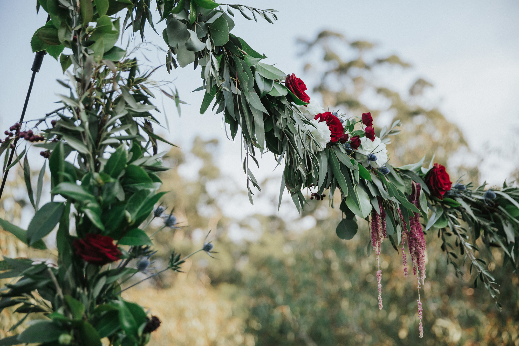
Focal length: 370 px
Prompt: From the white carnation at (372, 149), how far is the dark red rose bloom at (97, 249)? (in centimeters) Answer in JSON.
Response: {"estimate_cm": 57.9}

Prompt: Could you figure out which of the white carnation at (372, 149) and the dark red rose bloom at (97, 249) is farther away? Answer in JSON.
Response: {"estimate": "white carnation"}

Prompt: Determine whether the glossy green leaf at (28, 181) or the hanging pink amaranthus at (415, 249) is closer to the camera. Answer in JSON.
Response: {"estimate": "glossy green leaf"}

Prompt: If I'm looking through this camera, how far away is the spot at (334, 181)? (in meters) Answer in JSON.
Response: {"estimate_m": 0.768}

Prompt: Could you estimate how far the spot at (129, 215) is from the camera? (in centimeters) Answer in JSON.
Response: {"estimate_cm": 50.7}

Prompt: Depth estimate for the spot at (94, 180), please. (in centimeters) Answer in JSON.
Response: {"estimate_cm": 50.5}

